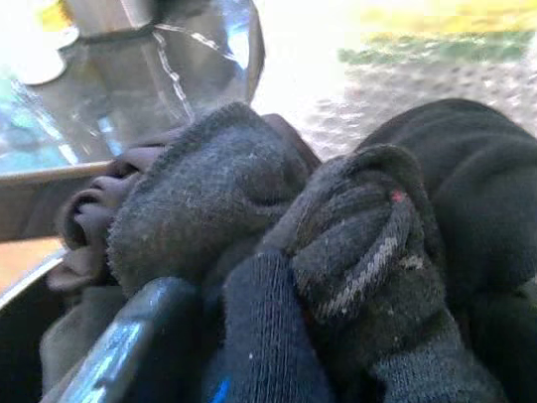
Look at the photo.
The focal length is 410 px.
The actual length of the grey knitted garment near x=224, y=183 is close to 6.0 centimetres.
